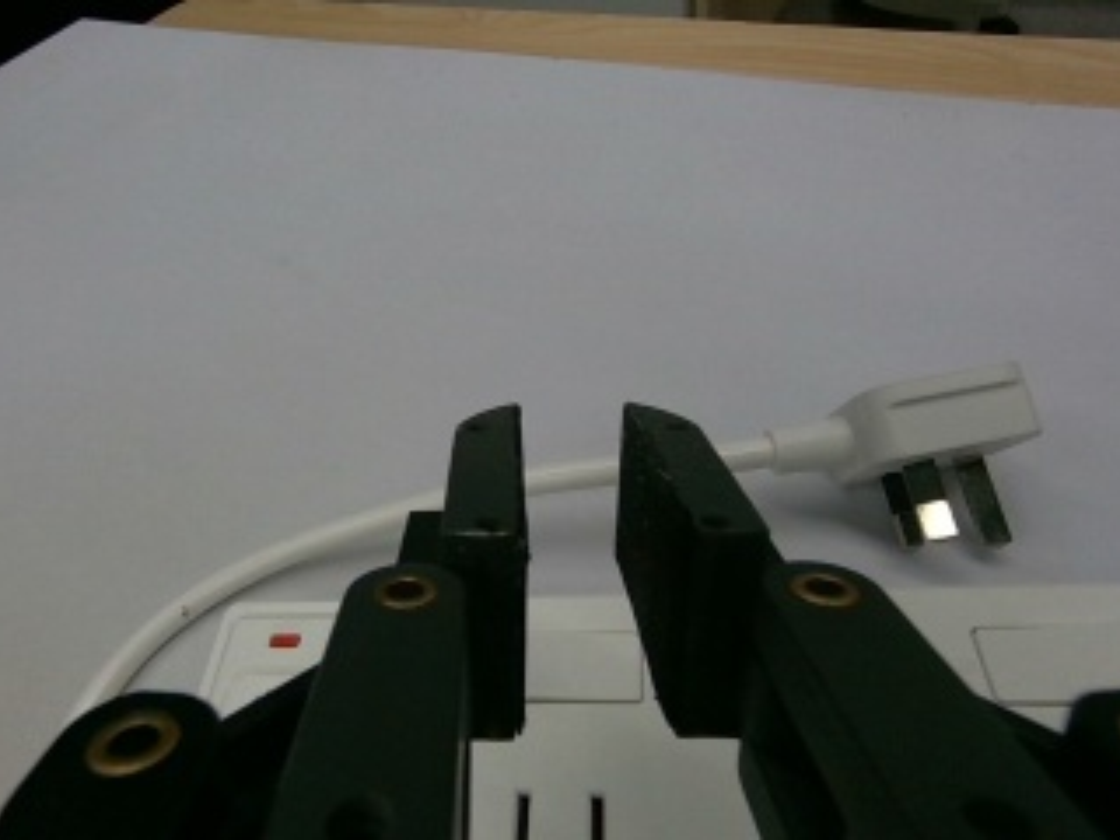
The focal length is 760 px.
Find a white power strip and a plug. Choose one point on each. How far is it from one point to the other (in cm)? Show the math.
White power strip: at (596, 778), depth: about 13.1 cm
Plug: at (918, 428), depth: about 15.6 cm
Difference across the image: about 9.2 cm
Depth difference = 15.6 - 13.1 = 2.5 cm
Straight-line distance = sqrt(difference across the image^2 + depth difference^2) = sqrt(9.2^2 + 2.5^2) = 9.5 cm
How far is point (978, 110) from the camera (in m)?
0.279
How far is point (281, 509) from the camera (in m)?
0.215
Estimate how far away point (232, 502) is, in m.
0.220
